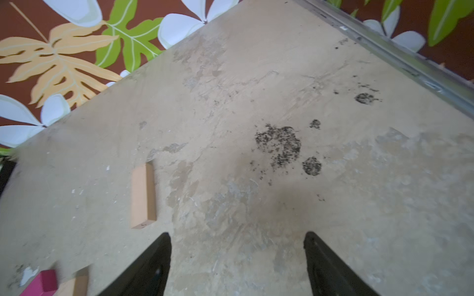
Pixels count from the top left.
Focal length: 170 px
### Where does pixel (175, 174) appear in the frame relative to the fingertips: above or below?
Above.

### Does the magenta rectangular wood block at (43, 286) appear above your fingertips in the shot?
No.

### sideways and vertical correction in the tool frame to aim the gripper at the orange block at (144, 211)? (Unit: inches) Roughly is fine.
4 in left and 3 in down.

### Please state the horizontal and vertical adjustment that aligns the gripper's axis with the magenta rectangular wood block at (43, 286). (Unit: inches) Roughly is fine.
9 in left and 6 in down.

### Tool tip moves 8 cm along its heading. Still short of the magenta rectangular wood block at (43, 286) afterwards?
No.

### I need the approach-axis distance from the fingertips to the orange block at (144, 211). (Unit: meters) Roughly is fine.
0.09 m.

